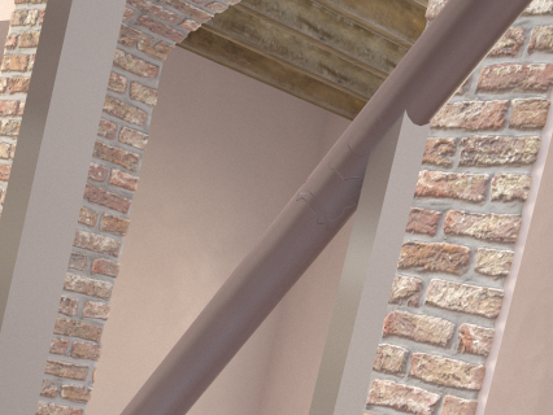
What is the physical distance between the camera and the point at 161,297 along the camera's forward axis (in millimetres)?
7185

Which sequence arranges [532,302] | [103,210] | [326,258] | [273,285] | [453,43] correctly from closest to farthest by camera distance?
[453,43] < [273,285] < [532,302] < [103,210] < [326,258]

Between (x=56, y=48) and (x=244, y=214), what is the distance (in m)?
6.83

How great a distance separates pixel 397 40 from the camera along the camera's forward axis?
17.2ft

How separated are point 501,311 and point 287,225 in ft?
4.71

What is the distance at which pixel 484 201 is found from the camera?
248 centimetres

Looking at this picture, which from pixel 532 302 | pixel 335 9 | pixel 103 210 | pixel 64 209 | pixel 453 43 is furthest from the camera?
pixel 335 9

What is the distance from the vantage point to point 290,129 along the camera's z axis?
7680 mm

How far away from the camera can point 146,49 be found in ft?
14.4

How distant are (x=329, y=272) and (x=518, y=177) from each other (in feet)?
16.6

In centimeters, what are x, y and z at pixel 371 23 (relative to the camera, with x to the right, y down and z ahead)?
(41, -74, 511)

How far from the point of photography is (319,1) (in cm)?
501

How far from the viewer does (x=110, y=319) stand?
699cm

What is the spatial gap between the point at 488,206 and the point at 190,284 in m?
4.95

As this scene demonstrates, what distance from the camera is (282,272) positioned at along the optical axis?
3.41 feet

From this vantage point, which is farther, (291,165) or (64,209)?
(291,165)

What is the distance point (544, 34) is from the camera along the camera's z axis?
246 centimetres

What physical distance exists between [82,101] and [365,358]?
14.3 inches

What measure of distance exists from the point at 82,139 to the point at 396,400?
1930 millimetres

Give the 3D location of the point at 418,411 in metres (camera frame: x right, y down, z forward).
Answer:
(0.30, 0.43, 2.46)

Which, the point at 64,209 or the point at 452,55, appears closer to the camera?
the point at 64,209

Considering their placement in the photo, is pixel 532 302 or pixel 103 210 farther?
pixel 103 210

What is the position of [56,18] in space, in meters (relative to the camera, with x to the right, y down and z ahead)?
(-0.12, -0.10, 0.69)
